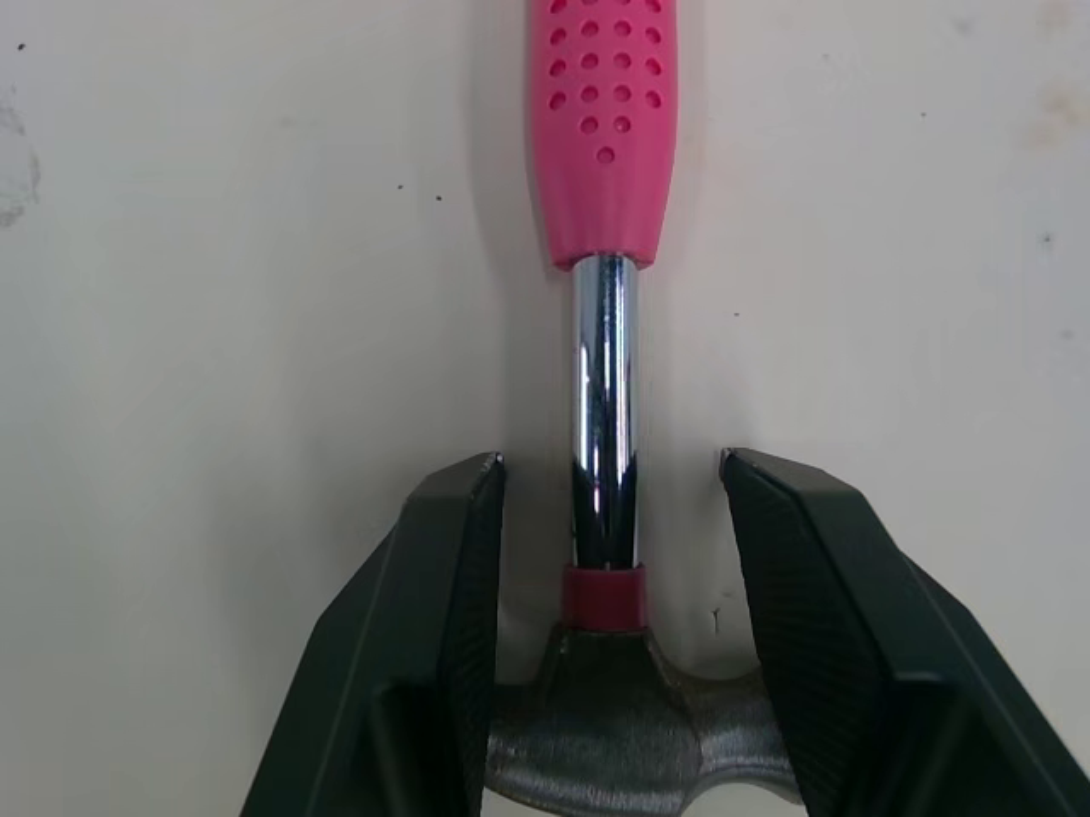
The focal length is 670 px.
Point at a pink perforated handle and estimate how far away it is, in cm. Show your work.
Location: (603, 55)
Opposite edges: (533, 133), (675, 133)
Span in the image = 675 - 533 = 142 px
Real span ≈ 2.1 cm
Distance = focal length × real span / span in the image = 670 × 2.1 / 142 = 9.9 cm
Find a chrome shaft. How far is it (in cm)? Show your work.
Location: (603, 441)
Opposite edges: (603, 254), (605, 569)
Span in the image = √((605 - 603)² + (569 - 254)²) = 315 px
Real span ≈ 4.4 cm
Distance = focal length × real span / span in the image = 670 × 4.4 / 315 = 9.4 cm
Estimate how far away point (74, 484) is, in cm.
9.7
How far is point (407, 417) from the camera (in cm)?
9.9
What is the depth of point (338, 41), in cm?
10.2
